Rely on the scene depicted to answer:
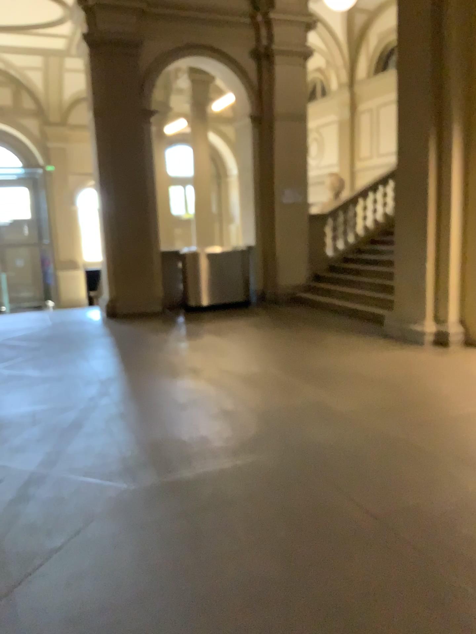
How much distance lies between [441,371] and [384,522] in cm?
264

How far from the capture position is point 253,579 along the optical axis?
221 cm

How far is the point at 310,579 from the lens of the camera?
2.19 meters

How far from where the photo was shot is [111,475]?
124 inches

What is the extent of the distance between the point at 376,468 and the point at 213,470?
0.95 meters

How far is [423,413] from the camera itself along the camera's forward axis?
3.94m

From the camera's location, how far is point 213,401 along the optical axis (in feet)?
14.4

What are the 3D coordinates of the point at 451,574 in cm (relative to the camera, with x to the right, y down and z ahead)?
(86, 106, 221)

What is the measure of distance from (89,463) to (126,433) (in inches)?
18.5

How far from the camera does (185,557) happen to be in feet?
7.76

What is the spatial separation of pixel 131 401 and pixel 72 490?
1.45 metres

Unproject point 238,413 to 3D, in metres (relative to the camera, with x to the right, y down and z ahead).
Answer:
(-0.01, 0.75, 4.10)

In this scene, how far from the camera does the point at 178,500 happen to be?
2.85 meters

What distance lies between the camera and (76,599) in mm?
2137

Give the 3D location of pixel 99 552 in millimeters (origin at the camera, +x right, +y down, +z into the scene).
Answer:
(-626, 1063, 2426)

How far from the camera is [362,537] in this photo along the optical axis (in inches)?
97.1
